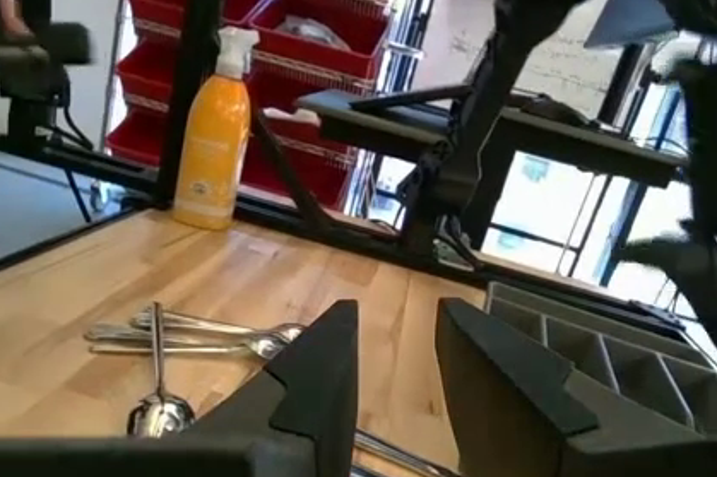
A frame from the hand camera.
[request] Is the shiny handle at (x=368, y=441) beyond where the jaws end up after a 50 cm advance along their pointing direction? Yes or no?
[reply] no
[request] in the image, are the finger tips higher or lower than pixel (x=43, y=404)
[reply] In the image, the finger tips appear higher than pixel (x=43, y=404).
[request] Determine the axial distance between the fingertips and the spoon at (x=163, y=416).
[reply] Estimated 186 mm.
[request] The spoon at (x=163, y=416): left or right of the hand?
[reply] For the spoon at (x=163, y=416), it's left.
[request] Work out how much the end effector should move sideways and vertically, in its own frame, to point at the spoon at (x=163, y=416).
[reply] The in-plane displacement from the gripper axis to the spoon at (x=163, y=416) amounts to 127 mm to the left and 173 mm down.
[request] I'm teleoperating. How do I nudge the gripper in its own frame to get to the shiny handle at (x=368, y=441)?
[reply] It's 2 mm to the right, 216 mm down and 214 mm forward.
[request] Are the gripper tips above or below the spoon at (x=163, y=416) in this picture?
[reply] In the picture, the gripper tips are above the spoon at (x=163, y=416).
